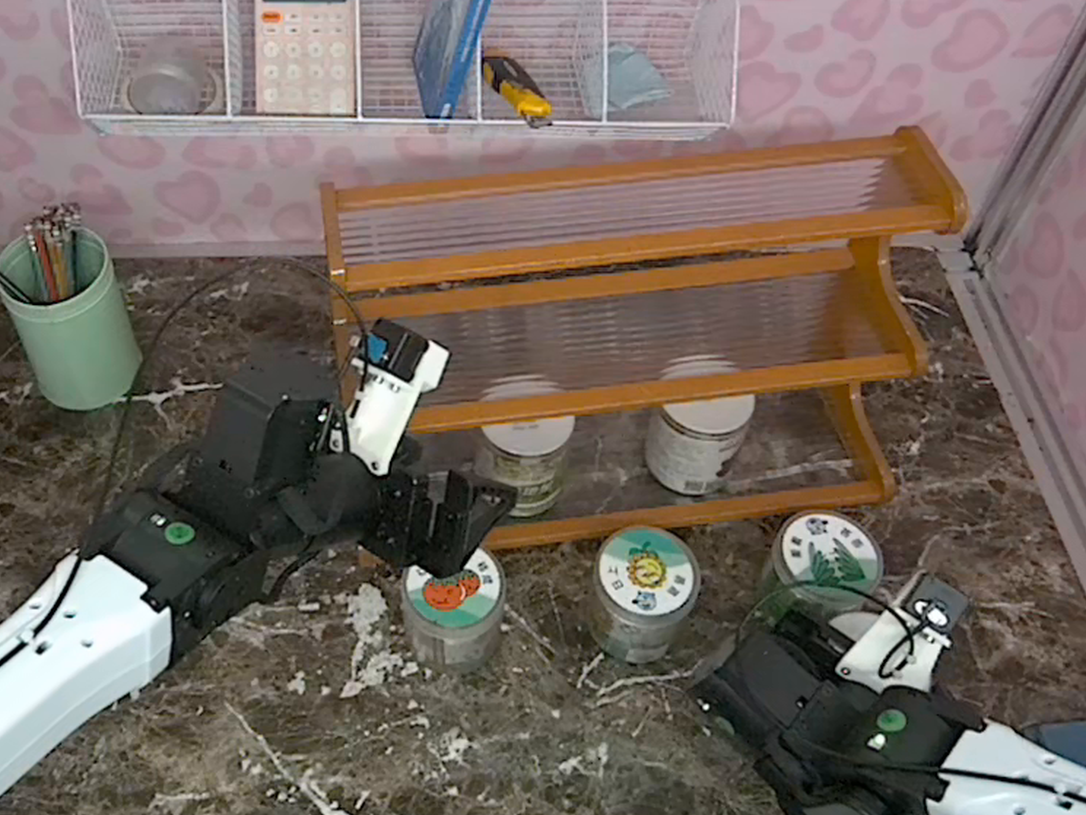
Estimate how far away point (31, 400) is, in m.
1.11
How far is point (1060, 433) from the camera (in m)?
1.12
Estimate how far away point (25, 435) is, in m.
1.08
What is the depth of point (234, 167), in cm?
118.7
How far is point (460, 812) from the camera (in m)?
0.85
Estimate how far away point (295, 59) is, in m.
0.96
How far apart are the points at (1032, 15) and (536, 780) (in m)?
0.85
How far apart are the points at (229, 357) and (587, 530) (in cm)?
41.5
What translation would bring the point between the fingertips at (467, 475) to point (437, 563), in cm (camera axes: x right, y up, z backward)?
-2.4, -4.4, 8.8
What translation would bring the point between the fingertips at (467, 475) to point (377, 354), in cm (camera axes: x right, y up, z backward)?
-6.1, 8.7, 9.5
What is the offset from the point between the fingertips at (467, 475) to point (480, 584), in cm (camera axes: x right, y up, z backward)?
1.6, -10.0, -10.1
